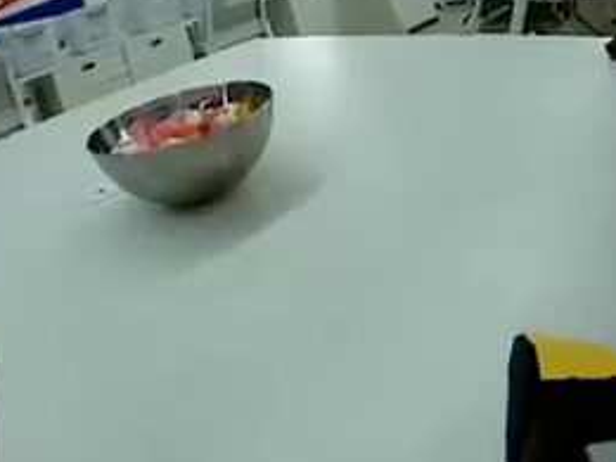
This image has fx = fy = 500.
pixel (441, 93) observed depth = 64.1 cm
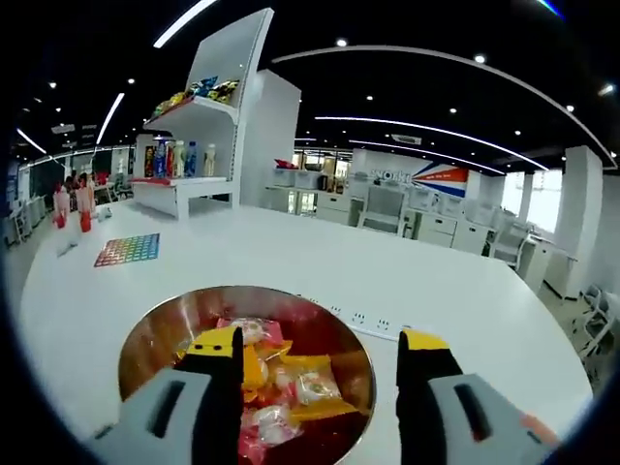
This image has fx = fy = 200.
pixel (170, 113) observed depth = 68.6 cm
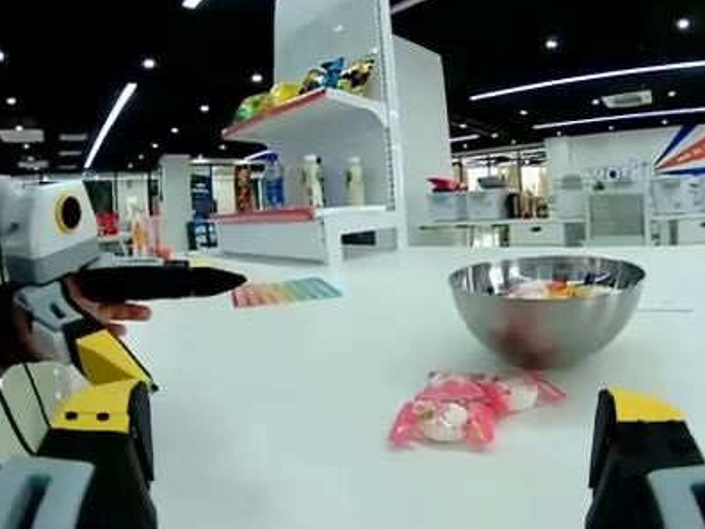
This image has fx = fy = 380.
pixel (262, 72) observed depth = 415.7 cm
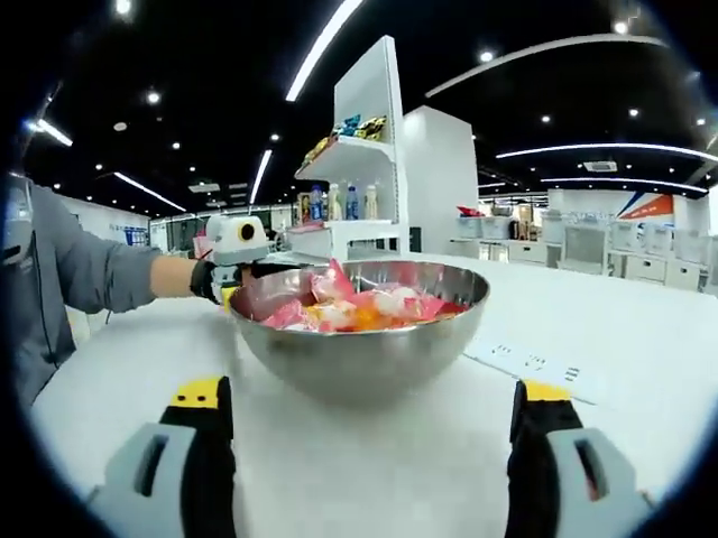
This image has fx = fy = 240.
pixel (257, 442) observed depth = 11.4 cm
